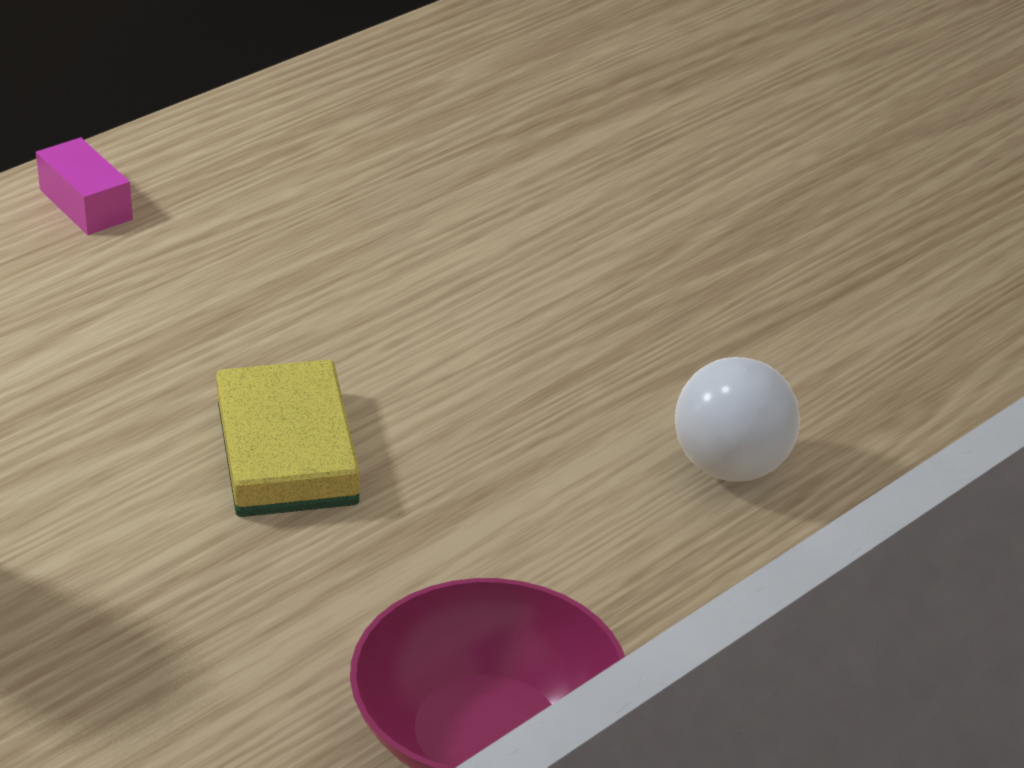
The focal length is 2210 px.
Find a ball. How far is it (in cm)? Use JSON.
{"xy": [737, 419], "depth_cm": 115.3}
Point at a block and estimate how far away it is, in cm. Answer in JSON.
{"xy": [84, 186], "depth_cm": 135.8}
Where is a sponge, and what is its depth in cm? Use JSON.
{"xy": [287, 438], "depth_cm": 117.5}
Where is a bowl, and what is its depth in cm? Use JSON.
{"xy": [472, 665], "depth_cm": 106.8}
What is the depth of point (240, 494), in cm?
114.9
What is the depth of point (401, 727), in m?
1.031
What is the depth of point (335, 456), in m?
1.164
